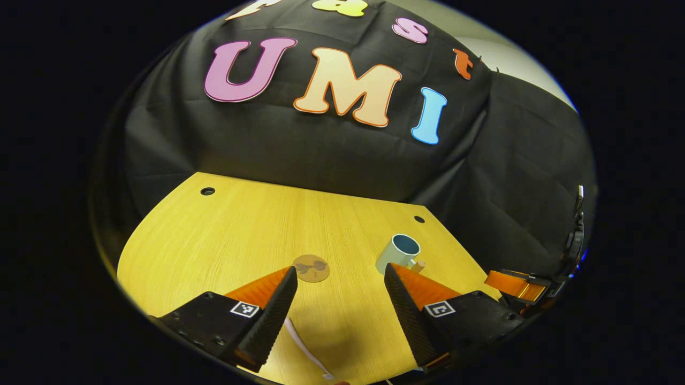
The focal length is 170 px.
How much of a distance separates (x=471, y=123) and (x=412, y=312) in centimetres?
94.3

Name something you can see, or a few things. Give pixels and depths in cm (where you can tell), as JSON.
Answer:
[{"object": "cup", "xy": [398, 252], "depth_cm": 33.4}, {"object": "yellow wooden table", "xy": [235, 235], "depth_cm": 34.3}, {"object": "round brown coaster", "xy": [311, 267], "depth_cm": 33.9}, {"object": "thin white toothbrush", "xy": [303, 348]}]

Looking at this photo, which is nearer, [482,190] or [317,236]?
[317,236]

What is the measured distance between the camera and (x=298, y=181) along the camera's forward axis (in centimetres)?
65.5

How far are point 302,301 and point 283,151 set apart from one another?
54.0 centimetres

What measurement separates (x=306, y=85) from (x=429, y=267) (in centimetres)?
75.4

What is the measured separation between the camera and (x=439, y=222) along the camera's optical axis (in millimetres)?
705

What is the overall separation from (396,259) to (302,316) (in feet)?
0.77

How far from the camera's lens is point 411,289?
96 millimetres

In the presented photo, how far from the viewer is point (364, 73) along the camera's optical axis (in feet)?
1.46

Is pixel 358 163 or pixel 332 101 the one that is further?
pixel 358 163

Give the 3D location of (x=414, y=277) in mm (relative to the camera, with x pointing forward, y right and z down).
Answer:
(111, 54, 68)

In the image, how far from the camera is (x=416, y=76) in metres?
0.48

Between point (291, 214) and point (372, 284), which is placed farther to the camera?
point (291, 214)

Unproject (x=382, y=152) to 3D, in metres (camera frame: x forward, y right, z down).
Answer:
(0.646, 0.154, -0.210)

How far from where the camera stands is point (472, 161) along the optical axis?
68.4 centimetres

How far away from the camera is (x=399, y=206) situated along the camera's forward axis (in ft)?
2.49

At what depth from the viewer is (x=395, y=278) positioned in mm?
116
